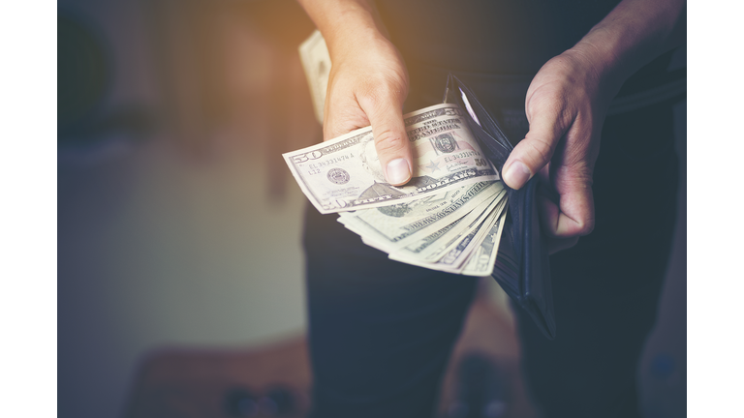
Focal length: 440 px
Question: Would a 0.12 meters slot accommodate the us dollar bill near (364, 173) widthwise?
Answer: yep

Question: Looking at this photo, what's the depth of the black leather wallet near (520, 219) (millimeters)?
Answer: 317 millimeters

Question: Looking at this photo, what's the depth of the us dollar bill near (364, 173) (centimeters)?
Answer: 38.7 centimeters

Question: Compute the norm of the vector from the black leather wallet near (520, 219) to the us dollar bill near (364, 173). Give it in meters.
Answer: 0.138 meters

